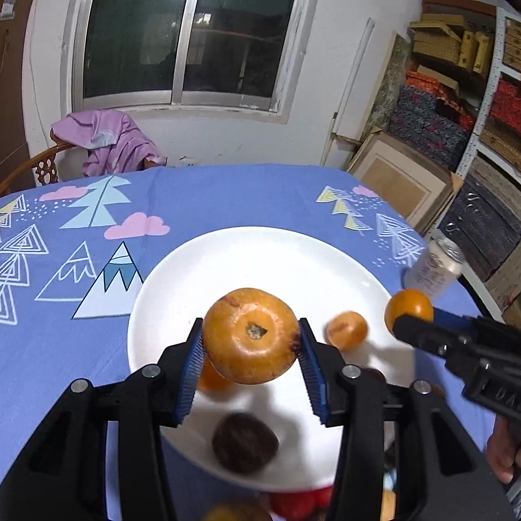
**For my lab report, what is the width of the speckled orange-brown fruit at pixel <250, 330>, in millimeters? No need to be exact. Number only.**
41

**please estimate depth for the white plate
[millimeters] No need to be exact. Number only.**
272

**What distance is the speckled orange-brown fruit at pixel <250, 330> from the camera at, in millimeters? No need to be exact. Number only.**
97

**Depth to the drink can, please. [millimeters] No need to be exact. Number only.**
248

